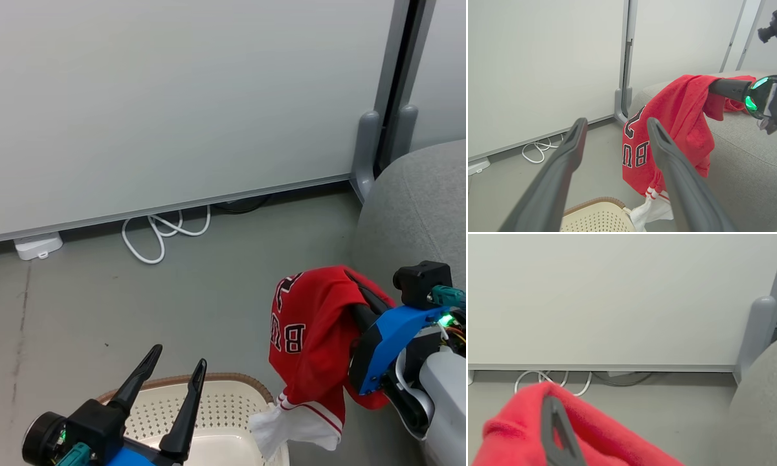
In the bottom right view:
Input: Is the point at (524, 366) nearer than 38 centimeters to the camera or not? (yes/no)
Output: No
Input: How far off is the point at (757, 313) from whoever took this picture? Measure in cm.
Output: 71.7 centimeters
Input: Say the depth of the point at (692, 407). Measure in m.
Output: 0.800 meters
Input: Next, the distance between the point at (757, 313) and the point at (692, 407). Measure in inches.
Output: 9.3 inches
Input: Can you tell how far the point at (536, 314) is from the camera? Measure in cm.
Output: 71.9 centimeters
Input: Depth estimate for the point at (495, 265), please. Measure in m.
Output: 0.652 meters
